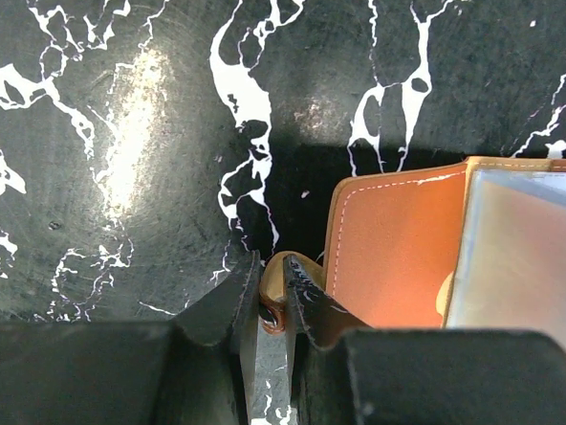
Operator: Which object, the point at x=410, y=406 or the point at x=256, y=160, has more distance to the camera?
Robot: The point at x=256, y=160
Operator: From the camera, how far is the point at x=152, y=60? [mm] Roughly is fine.
Robot: About 122 millimeters
Operator: What's the range from the camera to the point at x=405, y=29? [mm] Roughly is fine.
Robot: About 127 millimeters
Operator: The point at x=327, y=134 is how far from the camera? [mm] Roughly is fine.
Robot: About 137 millimeters
Operator: Who's closer to the camera, the point at x=55, y=218 or the point at x=136, y=14?
Robot: The point at x=136, y=14
